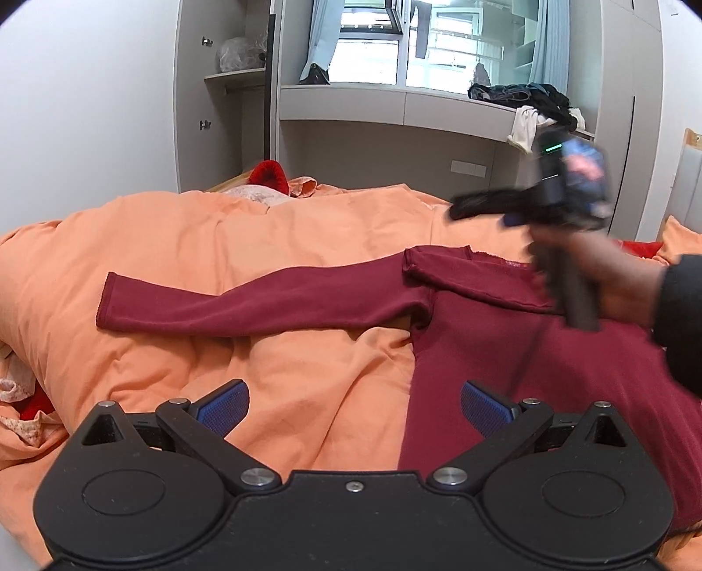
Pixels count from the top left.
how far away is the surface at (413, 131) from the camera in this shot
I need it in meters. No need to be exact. About 2.06 m.
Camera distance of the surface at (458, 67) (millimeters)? About 2388 mm.
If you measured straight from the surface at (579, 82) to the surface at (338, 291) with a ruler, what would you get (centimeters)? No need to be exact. About 228 cm.
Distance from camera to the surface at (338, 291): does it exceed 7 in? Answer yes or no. Yes.
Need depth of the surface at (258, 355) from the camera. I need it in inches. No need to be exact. About 13 in.
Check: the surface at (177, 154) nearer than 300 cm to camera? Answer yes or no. Yes.
